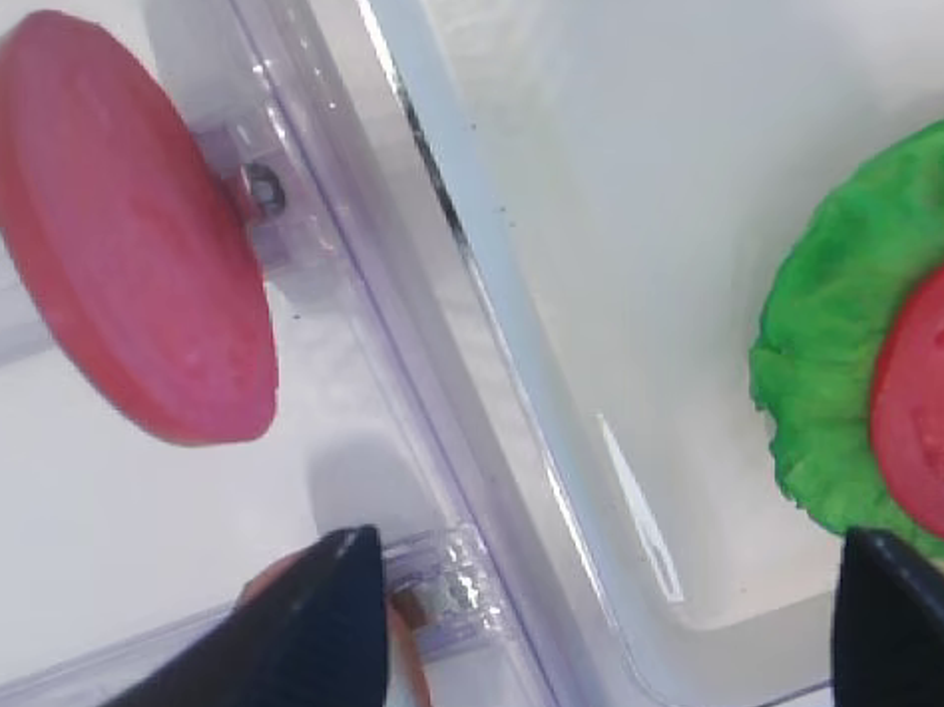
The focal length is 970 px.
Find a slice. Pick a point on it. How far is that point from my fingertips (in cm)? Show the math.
Where the fingertips would meet: pixel (614, 567), depth ~ 12.1 cm
Slice: pixel (128, 241), depth ~ 15.2 cm
Ahead = object depth - fingertip depth = 15.2 - 12.1 = 3.1 cm
Right of the fingertips ~ -7.5 cm
Down from the fingertips ~ -4.3 cm
Straight-line distance = sqrt(ahead**2 + right**2 + down**2) = sqrt(3.1**2 + (-7.5)**2 + (-4.3)**2) = 9.2 cm
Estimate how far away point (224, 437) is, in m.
0.16
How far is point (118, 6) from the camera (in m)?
0.20
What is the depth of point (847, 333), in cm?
22.8
